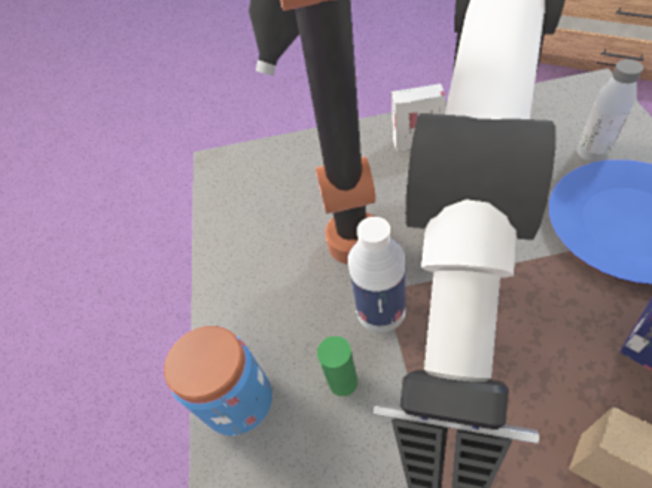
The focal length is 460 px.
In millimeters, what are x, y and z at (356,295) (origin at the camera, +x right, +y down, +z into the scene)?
(33, 56, 489)

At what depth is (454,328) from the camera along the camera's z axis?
11.84 inches

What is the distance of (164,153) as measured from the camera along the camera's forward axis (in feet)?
6.751

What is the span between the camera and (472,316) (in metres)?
0.300

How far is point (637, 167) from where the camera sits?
2.004 ft

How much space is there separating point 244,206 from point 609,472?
54.6cm

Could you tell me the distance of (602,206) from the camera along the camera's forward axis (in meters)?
0.590

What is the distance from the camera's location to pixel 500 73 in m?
0.341

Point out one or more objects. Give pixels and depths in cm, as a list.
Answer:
- bottle [611, 112]: 58.7 cm
- jar [218, 380]: 40.2 cm
- plate [630, 217]: 57.2 cm
- box [631, 458]: 33.3 cm

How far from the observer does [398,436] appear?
12.08 inches

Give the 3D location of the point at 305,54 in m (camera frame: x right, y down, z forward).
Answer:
(-0.015, -0.145, 0.373)

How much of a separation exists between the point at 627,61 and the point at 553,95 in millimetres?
183

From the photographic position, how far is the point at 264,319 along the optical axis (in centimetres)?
56.4
